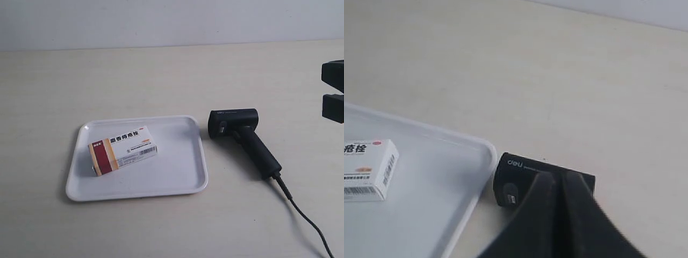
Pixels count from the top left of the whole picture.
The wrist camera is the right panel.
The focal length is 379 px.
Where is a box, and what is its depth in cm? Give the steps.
Position in the image: (351, 170)
Opposite edges: (354, 141), (355, 200)
Size in the image = sqrt((355 - 354)^2 + (200 - 141)^2) = 59 px
True size: about 6.4 cm
Depth = focal length * true size / size in the image = 379 * 6.4 / 59 = 41.1 cm
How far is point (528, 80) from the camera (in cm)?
53.8
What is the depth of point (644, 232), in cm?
37.8
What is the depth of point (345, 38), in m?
0.607
